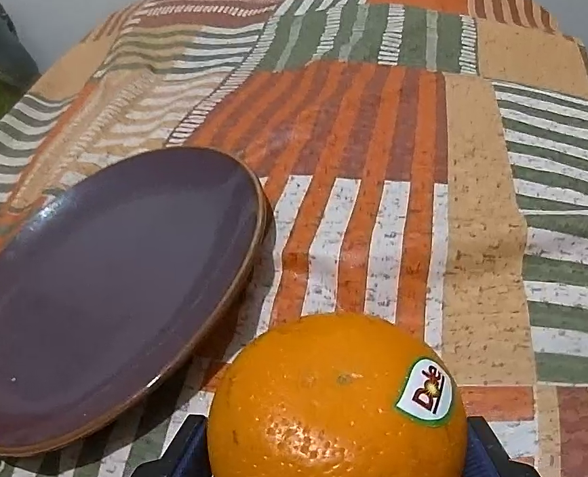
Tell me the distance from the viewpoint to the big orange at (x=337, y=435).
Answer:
about 2.9 inches
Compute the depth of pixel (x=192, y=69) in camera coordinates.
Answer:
about 15.6 inches
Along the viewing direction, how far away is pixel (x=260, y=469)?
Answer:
about 2.9 inches
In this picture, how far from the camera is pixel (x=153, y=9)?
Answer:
about 18.9 inches
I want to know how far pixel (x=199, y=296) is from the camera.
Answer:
about 6.4 inches
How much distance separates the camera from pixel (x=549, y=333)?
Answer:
about 5.1 inches
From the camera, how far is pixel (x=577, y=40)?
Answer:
about 13.8 inches
